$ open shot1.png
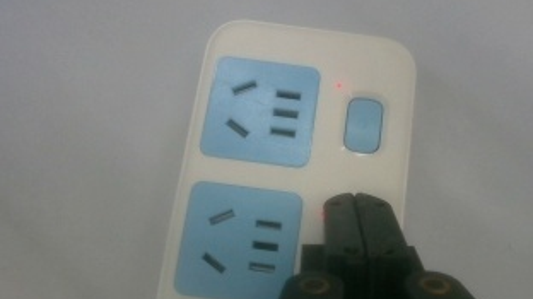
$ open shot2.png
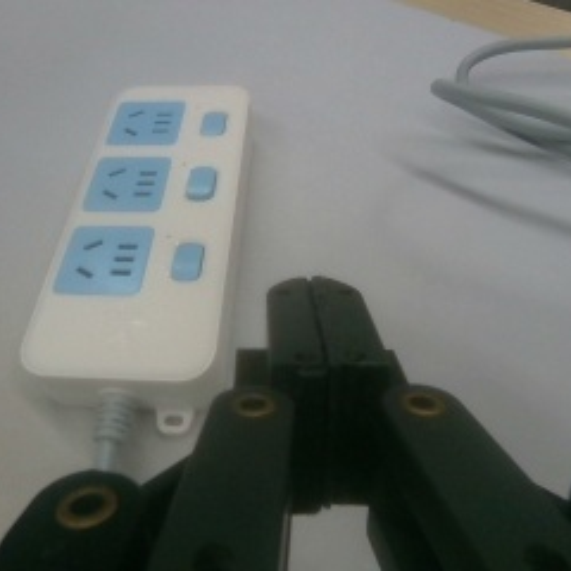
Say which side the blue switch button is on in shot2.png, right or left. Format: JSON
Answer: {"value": "left"}
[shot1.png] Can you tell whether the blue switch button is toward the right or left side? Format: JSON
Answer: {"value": "right"}
